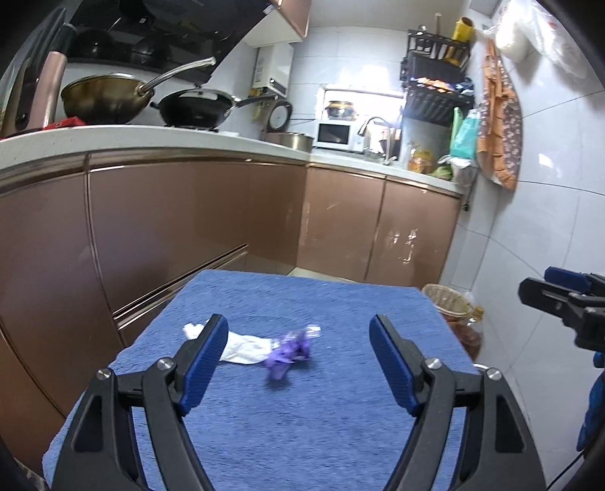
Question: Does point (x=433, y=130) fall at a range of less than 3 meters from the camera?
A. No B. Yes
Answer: B

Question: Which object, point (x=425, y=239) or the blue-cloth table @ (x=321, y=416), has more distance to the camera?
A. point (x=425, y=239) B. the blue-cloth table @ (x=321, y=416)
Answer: A

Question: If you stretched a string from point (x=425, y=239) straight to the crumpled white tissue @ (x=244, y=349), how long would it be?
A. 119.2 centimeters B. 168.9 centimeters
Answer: A

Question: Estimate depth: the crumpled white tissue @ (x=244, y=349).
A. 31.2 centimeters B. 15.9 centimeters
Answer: A

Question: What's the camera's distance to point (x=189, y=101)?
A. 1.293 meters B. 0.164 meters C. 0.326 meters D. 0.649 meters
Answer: D

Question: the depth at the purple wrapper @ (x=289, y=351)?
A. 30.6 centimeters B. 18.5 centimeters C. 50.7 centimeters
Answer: A

